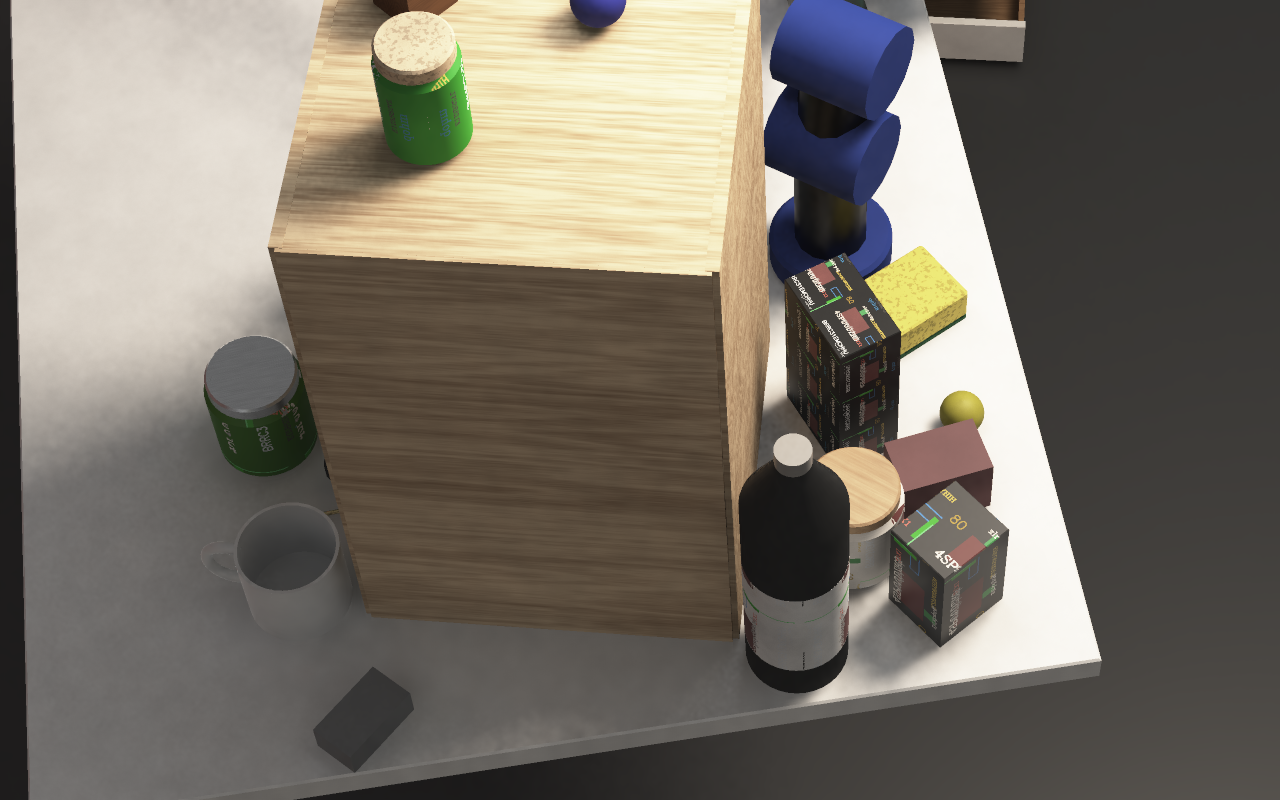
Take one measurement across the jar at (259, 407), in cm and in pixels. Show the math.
Real size ≈ 12.8 cm
Endpoints: (240, 338), (277, 474)
Apparent size = sqrt((277 - 240)^2 + (474 - 338)^2) = 141 px
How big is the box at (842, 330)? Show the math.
Real size ≈ 17.3 cm
Endpoints: (841, 254), (845, 446)
Apparent size = sqrt((845 - 841)^2 + (446 - 254)^2) = 192 px
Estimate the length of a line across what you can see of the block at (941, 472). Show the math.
Real size ≈ 8.0 cm
Endpoints: (902, 483), (990, 459)
Apparent size = sqrt((990 - 902)^2 + (483 - 459)^2) = 91 px
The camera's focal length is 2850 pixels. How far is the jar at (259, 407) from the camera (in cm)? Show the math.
Depth = focal length * real size / apparent size = 2850 * 12.8 / 141 = 258.7 cm
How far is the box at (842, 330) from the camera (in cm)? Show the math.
Depth = focal length * real size / apparent size = 2850 * 17.3 / 192 = 256.8 cm
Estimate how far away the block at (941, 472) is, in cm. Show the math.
Depth = focal length * real size / apparent size = 2850 * 8.0 / 91 = 250.5 cm
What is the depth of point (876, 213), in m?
2.65
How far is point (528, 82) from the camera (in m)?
2.12
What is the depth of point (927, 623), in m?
2.42
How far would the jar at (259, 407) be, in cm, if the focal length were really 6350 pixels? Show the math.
Depth = focal length * real size / apparent size = 6350 * 12.8 / 141 = 576.5 cm
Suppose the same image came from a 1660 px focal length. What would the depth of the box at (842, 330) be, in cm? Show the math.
Depth = focal length * real size / apparent size = 1660 * 17.3 / 192 = 149.6 cm
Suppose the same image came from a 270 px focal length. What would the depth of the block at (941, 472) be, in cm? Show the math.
Depth = focal length * real size / apparent size = 270 * 8.0 / 91 = 23.7 cm
